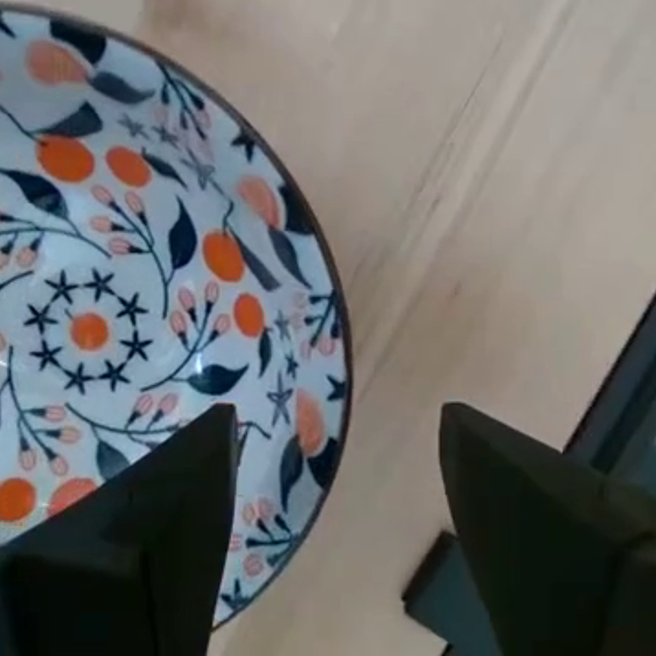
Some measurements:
distance from camera to the patterned bowl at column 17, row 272? No need to be exact. 0.14 meters
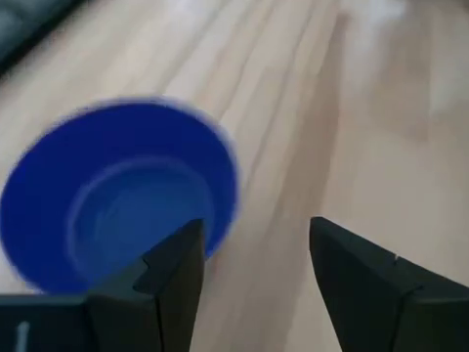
distance from camera to the blue bowl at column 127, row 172? No need to be exact. 0.22 meters
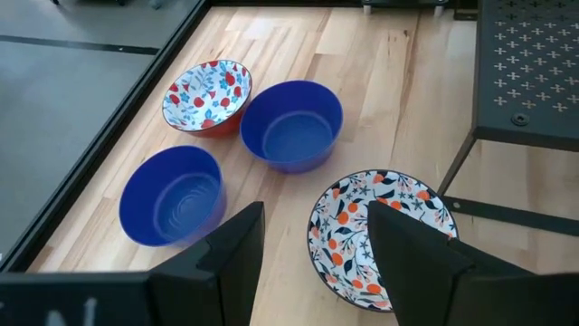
distance from camera to the patterned bowl at column 338, row 243? No need to be exact. 0.28 meters
